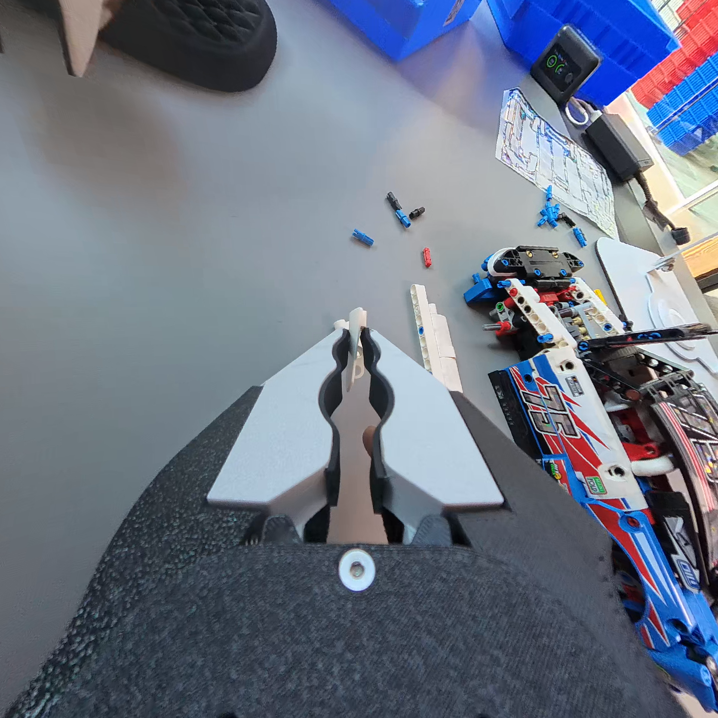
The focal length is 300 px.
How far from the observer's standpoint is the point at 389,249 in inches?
8.81

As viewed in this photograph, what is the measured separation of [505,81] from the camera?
419 mm

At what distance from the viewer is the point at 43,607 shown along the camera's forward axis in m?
0.102

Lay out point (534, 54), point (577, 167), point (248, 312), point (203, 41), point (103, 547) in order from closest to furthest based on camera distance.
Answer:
point (103, 547)
point (248, 312)
point (203, 41)
point (577, 167)
point (534, 54)

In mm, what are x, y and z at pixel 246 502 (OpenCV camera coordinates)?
(-24, 30, 64)

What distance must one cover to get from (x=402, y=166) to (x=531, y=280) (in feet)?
0.486

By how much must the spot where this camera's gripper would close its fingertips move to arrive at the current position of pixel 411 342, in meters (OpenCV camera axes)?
(0.035, 0.003, 0.050)

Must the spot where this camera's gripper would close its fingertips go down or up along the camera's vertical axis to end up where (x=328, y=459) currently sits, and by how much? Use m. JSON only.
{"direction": "down", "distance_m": 0.038}

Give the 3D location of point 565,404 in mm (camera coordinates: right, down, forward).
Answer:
(128, 28, 186)

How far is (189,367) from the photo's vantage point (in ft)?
0.476

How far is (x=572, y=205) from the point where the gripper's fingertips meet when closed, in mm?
378

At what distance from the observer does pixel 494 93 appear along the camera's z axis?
0.391 meters

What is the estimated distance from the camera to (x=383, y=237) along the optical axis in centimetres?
22.6

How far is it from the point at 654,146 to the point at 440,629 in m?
5.077

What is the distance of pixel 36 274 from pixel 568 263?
0.335 meters

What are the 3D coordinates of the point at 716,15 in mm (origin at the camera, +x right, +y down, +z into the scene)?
(3567, -3429, 3004)

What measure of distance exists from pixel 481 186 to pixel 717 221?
15.596ft

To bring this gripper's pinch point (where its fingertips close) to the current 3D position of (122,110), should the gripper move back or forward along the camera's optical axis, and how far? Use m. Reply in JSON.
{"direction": "forward", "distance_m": 0.024}

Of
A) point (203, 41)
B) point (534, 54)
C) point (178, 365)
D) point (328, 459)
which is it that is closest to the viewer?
point (328, 459)

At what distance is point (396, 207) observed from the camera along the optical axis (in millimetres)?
237

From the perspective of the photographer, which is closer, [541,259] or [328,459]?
[328,459]

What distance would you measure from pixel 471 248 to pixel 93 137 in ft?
0.864

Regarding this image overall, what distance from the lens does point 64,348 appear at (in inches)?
5.06

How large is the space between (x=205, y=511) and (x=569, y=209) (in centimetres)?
46.6

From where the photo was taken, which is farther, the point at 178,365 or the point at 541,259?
the point at 541,259

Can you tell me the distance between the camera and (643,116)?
3.517 metres

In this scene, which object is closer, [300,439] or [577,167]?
[300,439]
